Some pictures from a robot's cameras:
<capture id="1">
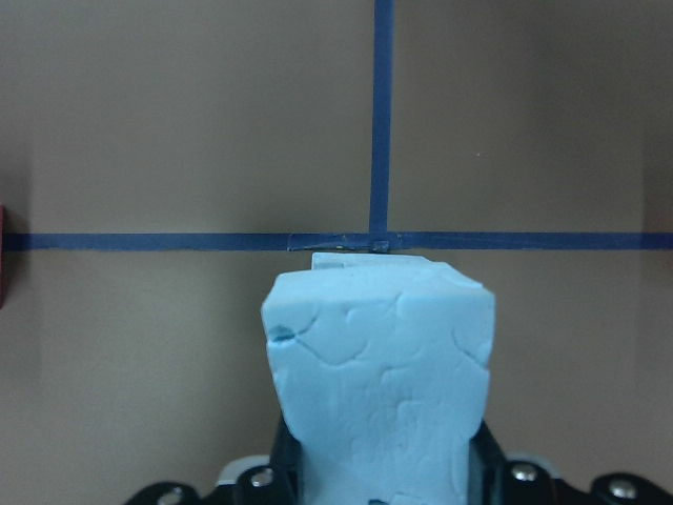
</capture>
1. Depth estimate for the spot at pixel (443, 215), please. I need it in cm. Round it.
26 centimetres.
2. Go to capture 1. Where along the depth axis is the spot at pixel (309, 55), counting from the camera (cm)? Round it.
25 centimetres.
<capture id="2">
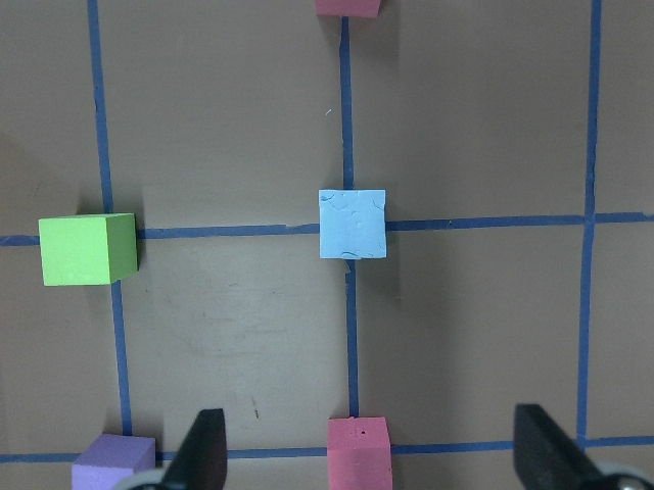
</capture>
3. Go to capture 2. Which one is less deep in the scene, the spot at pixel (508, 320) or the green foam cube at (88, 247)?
The green foam cube at (88, 247).
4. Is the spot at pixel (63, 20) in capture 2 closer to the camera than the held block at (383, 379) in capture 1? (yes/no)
No.
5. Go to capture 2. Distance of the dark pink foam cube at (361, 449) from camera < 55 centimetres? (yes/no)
Yes.
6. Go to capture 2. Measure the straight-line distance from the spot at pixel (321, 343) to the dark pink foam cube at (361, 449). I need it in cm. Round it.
11 centimetres.
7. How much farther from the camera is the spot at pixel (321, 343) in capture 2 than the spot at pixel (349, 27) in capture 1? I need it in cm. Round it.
23 centimetres.
